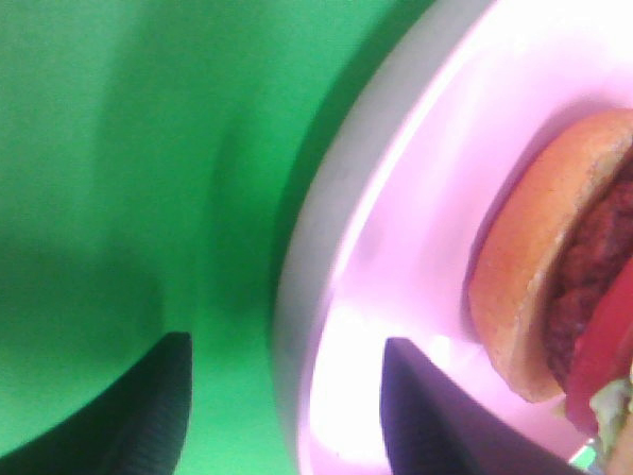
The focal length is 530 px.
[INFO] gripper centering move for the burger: 7.3cm to the right / 0.6cm up
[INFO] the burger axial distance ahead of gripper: 3.3cm
